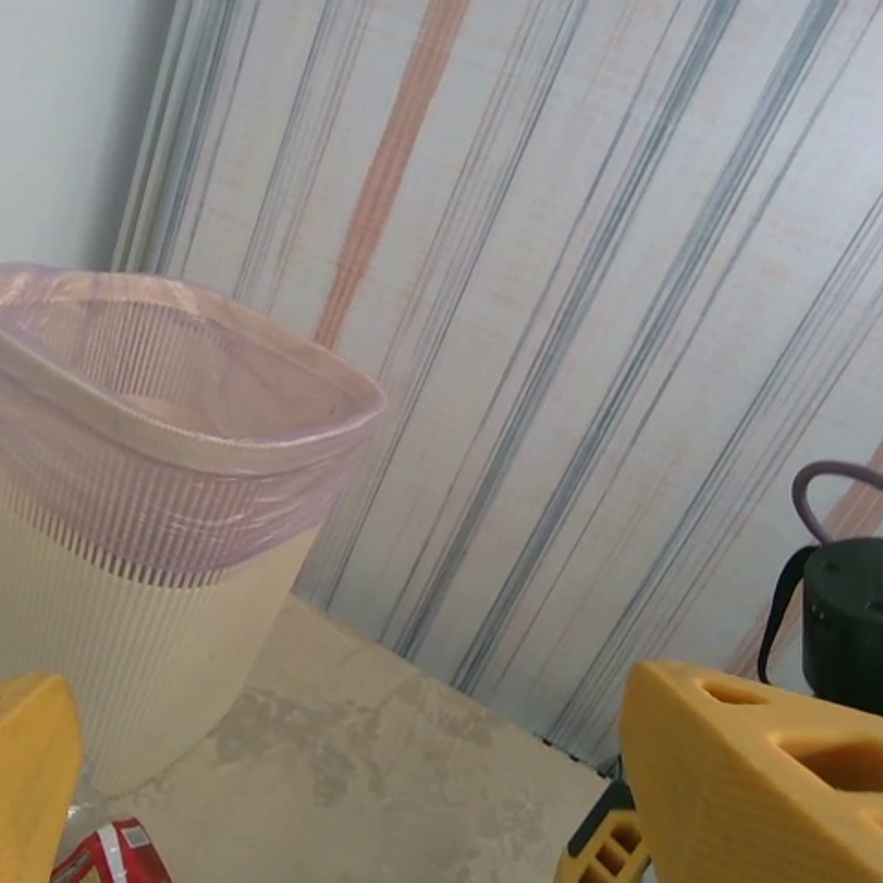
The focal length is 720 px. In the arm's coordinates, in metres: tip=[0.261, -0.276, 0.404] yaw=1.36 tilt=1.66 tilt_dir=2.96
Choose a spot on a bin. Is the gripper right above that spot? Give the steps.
Bin: pixel (157, 446)
Where the gripper would land: below the picture
Offset right in the picture ≈ -0.066 m
Offset up in the picture ≈ 0.259 m
Picture right, in the arm's axes = (cos(yaw), sin(yaw)) = (cos(1.36), sin(1.36)) = (0.209, 0.978)
Picture up, in the arm's axes = (-sin(yaw), cos(yaw)) = (-0.978, 0.209)
Move = offset right · picture right + offset up · picture up = -0.066 · (0.209, 0.978) + 0.259 · (-0.978, 0.209) = (-0.267, -0.010) m
Goal = tip + move = (0.261, -0.276) + (-0.267, -0.010) = (-0.006, -0.286) m
Distance to move = √((-0.267)² + (-0.010)²) = 0.267 m
Lined up (within 0.02 m)? 0.267 ≥ 0.02, so no
